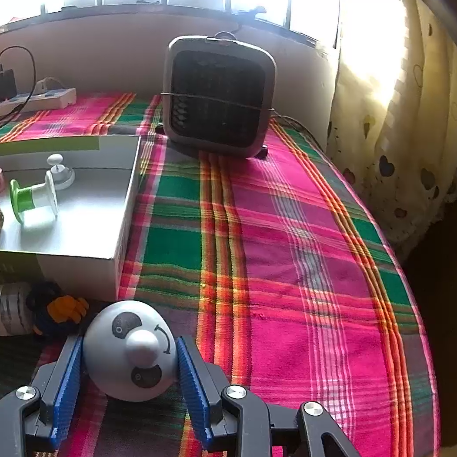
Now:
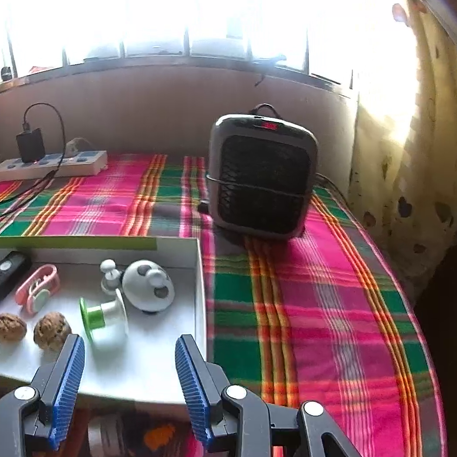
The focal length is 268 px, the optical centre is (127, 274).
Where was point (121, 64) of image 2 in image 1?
[98, 11]
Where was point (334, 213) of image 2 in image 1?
[304, 150]
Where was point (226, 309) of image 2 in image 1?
[167, 203]
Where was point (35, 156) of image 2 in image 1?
[6, 95]
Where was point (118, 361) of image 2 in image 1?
[45, 238]
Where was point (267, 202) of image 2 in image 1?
[220, 114]
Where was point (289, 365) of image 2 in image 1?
[237, 259]
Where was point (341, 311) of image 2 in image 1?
[303, 223]
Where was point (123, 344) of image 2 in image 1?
[52, 224]
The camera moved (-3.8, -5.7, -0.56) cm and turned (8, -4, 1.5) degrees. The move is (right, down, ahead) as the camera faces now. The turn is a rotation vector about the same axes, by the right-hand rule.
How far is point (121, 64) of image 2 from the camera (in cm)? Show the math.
Same point in image 1: (98, 11)
Lens distortion: too large to triangulate
Depth by eye ≈ 44.3 cm
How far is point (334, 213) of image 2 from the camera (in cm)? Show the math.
Same point in image 1: (304, 150)
Lens distortion: too large to triangulate
Depth by eye ≈ 32.1 cm
